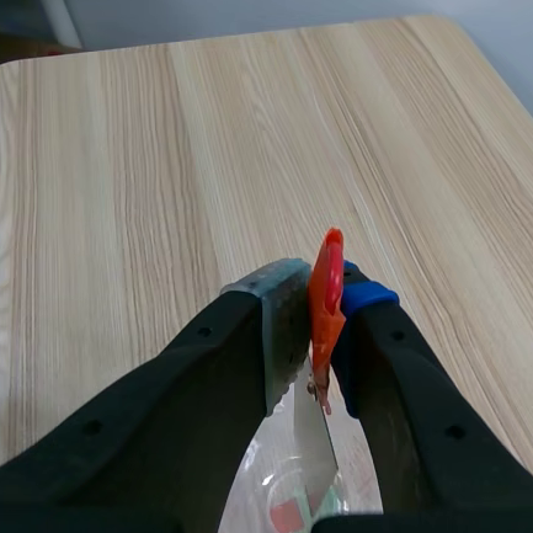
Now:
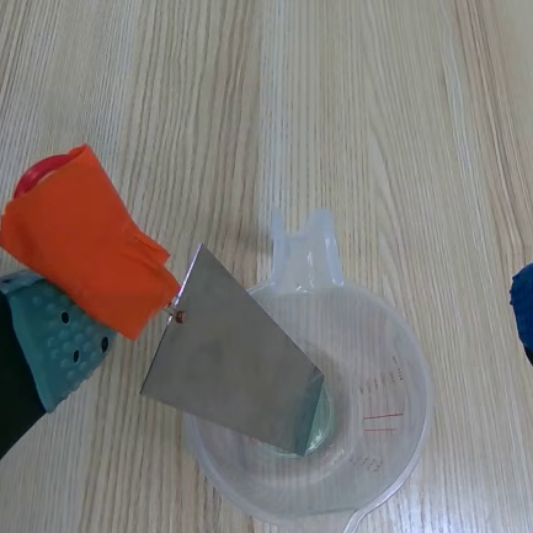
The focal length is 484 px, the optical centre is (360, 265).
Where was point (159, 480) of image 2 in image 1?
out of view
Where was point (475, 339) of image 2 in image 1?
hidden
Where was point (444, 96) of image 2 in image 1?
[358, 220]
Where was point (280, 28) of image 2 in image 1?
[220, 212]
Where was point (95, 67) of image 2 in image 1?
[93, 288]
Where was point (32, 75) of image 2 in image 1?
[50, 310]
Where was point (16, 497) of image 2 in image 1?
out of view
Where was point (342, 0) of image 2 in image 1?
[262, 174]
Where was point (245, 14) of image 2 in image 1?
[192, 210]
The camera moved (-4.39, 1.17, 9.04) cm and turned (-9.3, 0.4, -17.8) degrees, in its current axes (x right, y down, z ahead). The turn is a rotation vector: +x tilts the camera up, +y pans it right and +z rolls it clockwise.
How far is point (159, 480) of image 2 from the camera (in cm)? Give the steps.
Match in image 1: out of view, so can't triangulate
Depth by eye ~ 23.1 cm
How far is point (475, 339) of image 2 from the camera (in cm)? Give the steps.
Match in image 1: hidden, so can't triangulate
Depth by eye ~ 29.8 cm
